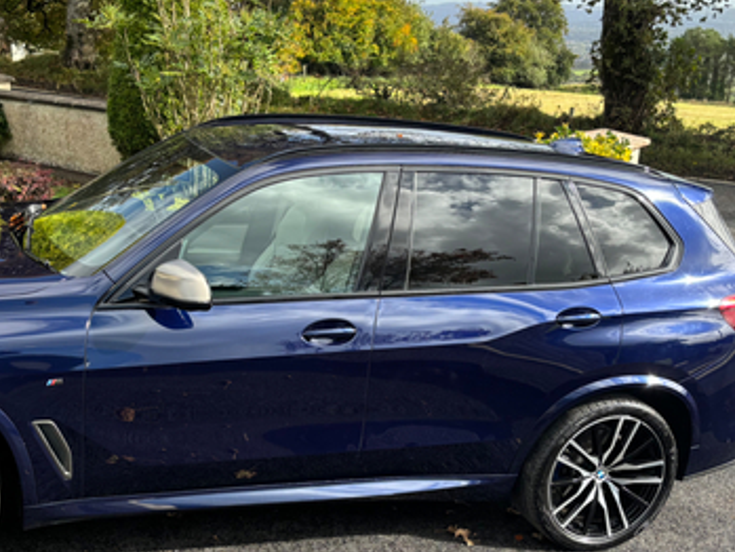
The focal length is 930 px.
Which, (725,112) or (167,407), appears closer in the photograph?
(167,407)

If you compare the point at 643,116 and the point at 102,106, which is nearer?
the point at 102,106

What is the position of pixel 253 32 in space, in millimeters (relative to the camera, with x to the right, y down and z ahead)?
(-1159, -2464, 9432)

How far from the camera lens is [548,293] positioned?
4.07 metres

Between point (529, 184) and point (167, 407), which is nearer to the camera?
point (167, 407)

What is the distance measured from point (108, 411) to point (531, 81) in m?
32.2

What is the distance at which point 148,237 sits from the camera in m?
3.57

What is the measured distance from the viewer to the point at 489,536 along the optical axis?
14.5 ft

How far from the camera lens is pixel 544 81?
37448 millimetres

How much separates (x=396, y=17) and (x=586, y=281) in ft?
187

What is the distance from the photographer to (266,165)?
381 centimetres

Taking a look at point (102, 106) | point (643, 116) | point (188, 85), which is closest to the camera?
point (188, 85)

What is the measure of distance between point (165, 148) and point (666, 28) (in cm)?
1714

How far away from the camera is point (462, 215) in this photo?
4.02 meters

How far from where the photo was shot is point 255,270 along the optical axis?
367 centimetres

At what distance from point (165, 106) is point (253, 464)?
762 centimetres

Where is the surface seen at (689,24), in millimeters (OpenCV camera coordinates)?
(6432, -5054, 19631)

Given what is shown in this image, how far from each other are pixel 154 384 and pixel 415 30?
53154 mm

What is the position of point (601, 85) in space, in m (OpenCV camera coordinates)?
(4.95, -4.06, 20.62)

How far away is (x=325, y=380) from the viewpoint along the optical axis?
145 inches

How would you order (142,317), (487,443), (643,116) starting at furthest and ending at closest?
1. (643,116)
2. (487,443)
3. (142,317)

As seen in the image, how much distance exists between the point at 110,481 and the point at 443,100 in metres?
18.8

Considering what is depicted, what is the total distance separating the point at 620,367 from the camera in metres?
4.17
